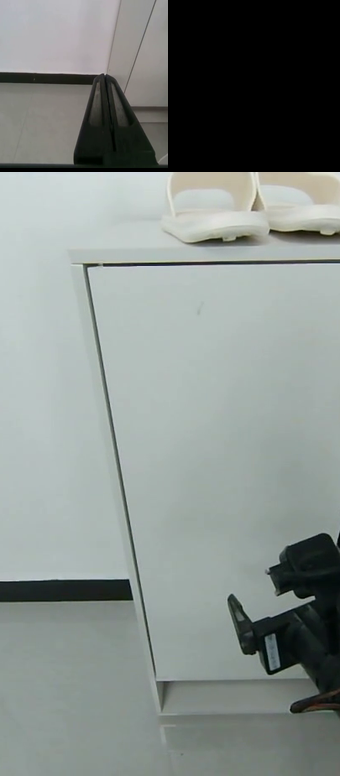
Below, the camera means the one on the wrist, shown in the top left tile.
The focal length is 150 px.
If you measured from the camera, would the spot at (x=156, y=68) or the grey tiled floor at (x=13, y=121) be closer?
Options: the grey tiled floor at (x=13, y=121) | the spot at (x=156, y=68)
the spot at (x=156, y=68)
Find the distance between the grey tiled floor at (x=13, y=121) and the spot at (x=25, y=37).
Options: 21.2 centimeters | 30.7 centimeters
30.7 centimeters
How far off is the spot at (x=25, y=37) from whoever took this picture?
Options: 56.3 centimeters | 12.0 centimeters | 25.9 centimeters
56.3 centimeters
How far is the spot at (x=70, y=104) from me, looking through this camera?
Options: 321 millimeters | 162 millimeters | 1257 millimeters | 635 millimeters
635 millimeters
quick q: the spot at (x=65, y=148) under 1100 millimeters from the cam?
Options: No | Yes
Yes
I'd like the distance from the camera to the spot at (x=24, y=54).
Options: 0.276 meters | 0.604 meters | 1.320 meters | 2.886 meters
0.604 meters
